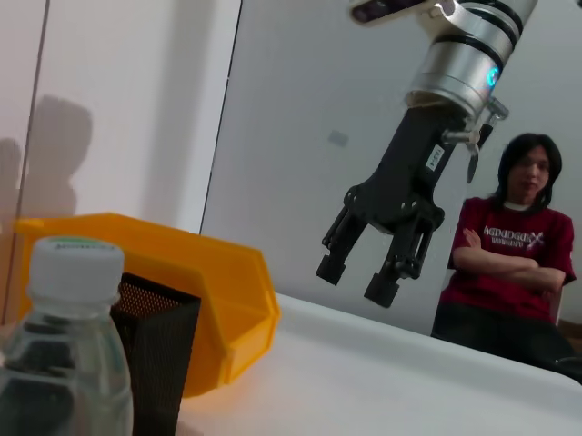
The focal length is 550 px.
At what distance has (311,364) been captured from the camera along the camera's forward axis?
61.0 centimetres

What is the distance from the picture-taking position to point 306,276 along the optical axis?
2.907 feet

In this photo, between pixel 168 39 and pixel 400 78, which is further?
pixel 400 78

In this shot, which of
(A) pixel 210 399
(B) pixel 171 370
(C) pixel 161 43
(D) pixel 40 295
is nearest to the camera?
(D) pixel 40 295

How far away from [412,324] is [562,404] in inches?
9.99

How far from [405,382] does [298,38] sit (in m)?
0.520

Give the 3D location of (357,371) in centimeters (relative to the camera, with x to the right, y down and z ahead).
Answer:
(8.0, 16.8, 61.5)

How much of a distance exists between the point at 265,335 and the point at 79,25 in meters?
0.349

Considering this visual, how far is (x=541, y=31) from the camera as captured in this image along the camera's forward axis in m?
2.021

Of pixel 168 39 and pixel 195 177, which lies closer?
pixel 168 39

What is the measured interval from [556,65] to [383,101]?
1514 millimetres

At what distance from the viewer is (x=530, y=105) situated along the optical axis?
206.4 cm

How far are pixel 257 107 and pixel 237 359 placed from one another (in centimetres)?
49.5

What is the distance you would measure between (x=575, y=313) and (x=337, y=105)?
1713 mm

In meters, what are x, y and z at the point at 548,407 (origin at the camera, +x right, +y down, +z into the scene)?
(0.295, 0.209, 0.625)

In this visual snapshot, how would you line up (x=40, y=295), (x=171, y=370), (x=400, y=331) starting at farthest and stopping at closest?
(x=400, y=331)
(x=171, y=370)
(x=40, y=295)

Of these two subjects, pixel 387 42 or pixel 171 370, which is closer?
pixel 171 370

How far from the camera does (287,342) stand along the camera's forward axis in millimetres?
664

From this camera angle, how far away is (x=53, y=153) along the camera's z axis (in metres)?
0.552

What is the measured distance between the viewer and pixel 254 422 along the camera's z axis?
45.9 centimetres

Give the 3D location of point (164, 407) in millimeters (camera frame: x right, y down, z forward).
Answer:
(-85, 132, 392)

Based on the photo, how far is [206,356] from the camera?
437 millimetres

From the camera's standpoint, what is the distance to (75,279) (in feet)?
0.637
